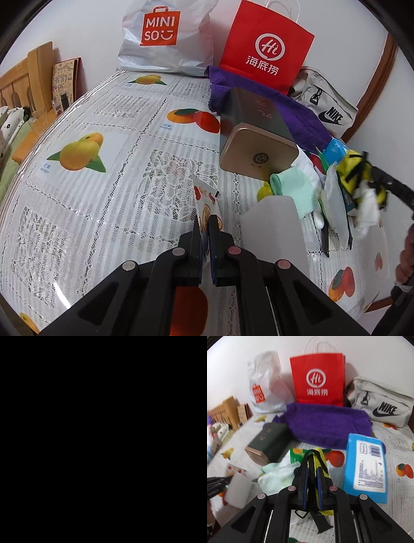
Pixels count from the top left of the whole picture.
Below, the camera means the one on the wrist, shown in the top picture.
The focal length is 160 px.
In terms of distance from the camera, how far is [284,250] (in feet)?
0.294

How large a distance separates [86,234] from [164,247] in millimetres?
70

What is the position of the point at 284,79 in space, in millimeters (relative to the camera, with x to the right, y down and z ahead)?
(236, -296, 357)

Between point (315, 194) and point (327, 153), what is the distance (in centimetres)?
17.2

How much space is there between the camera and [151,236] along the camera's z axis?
0.120 m

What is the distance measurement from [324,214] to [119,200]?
24.6 centimetres

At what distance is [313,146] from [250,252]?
31.0 cm

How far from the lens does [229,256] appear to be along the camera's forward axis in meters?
0.074

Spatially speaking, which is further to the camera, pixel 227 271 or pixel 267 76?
pixel 267 76

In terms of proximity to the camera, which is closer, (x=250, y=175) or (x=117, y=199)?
(x=117, y=199)

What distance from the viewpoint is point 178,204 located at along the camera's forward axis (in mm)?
143

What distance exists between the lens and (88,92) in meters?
0.223

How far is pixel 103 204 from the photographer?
12.2cm

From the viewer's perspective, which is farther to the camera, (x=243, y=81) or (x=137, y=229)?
(x=243, y=81)

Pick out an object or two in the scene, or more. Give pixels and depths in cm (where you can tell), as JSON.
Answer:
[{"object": "white box", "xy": [269, 222]}, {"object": "small white sachet", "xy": [207, 201]}, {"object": "fruit-print tablecloth", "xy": [103, 206], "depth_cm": 12.1}, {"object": "white Miniso bag", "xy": [166, 33]}]

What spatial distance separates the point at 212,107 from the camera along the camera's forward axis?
23.2cm

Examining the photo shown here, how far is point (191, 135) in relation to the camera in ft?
0.676

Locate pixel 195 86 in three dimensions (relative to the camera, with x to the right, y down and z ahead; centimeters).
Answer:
(-2.1, -21.1, 31.6)
